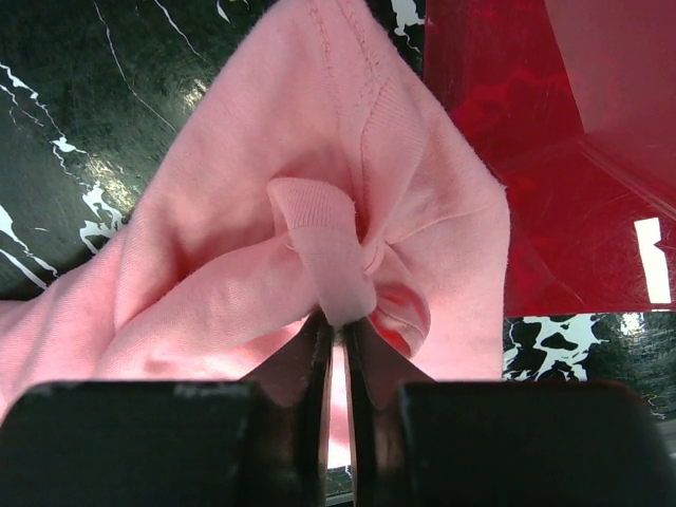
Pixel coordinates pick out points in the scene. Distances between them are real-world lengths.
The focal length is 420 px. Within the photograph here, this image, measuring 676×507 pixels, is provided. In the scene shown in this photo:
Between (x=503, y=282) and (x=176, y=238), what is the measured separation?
0.388ft

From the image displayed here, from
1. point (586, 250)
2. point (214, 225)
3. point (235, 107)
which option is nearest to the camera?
point (235, 107)

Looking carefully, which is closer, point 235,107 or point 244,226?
point 235,107

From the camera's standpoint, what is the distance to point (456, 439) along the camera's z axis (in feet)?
0.121

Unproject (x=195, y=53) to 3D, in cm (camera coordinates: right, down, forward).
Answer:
(-4.2, -5.9, 11.8)

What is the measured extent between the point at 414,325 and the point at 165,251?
9.1 cm

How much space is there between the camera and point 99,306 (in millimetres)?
140

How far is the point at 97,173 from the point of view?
140mm

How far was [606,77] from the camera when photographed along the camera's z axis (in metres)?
0.120

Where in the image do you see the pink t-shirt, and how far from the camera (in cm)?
(212, 265), 13.1 cm

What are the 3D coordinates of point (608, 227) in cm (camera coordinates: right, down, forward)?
(9.8, -1.1, 15.1)

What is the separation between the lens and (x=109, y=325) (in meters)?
0.142

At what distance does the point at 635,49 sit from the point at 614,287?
0.093 m

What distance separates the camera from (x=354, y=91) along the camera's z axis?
0.112 meters

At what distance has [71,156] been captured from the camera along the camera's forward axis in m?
0.137

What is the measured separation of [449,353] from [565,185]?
86mm

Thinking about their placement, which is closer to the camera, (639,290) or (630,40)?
(630,40)

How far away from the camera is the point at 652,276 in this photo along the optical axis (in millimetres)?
164
